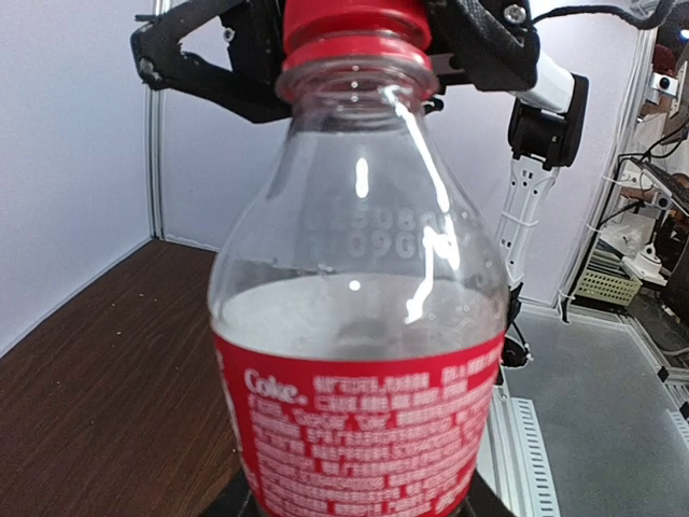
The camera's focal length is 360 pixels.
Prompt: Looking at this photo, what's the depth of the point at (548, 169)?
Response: Roughly 0.413 m from the viewpoint.

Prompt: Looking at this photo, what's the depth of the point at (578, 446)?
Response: Roughly 0.421 m from the viewpoint.

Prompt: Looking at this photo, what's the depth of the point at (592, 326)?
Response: Roughly 0.723 m from the viewpoint.

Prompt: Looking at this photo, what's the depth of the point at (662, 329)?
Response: Roughly 1.296 m from the viewpoint.

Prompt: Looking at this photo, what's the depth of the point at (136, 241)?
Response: Roughly 0.762 m from the viewpoint.

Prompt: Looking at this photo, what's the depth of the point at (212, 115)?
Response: Roughly 0.702 m from the viewpoint.

